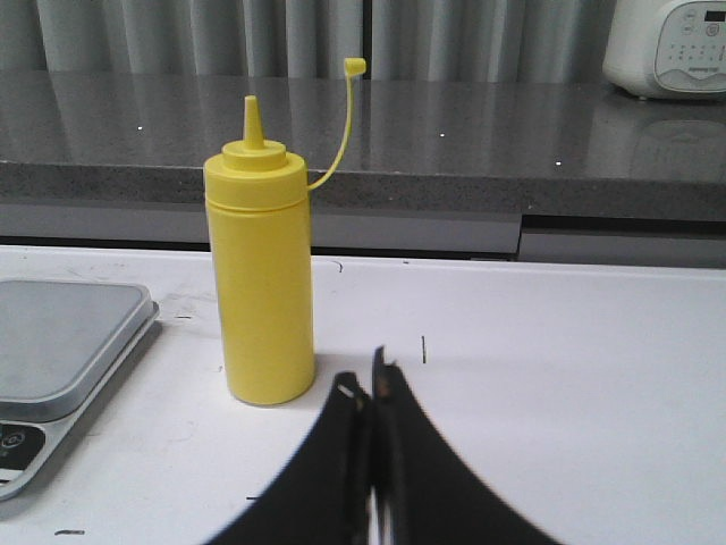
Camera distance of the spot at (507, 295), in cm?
Approx. 53.3cm.
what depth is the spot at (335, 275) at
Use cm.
Approx. 56.6cm.
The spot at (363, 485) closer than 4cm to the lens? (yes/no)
No.
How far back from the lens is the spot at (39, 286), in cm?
Approx. 46.0cm.
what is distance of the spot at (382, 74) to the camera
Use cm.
Approx. 103.5cm.
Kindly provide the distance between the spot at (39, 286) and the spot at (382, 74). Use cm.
Approx. 74.6cm.
